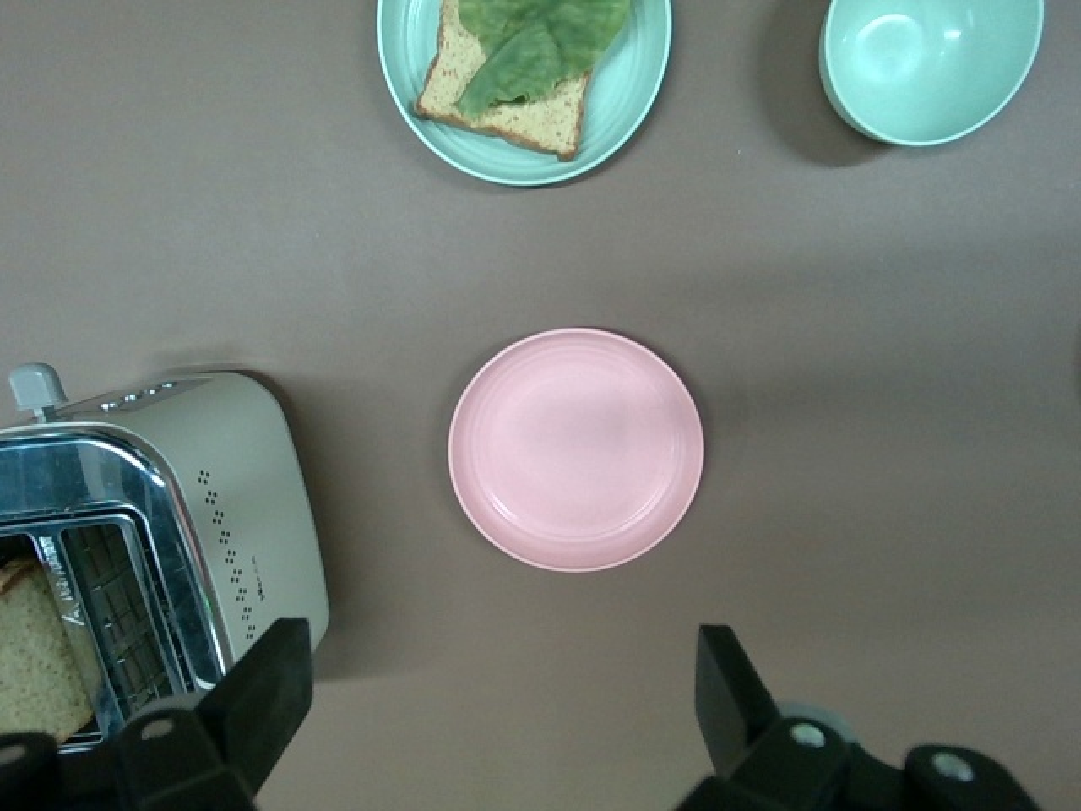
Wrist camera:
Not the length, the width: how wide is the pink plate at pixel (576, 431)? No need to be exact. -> Roughly 8 in
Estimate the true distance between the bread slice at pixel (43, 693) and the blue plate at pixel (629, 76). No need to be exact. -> Roughly 21 in
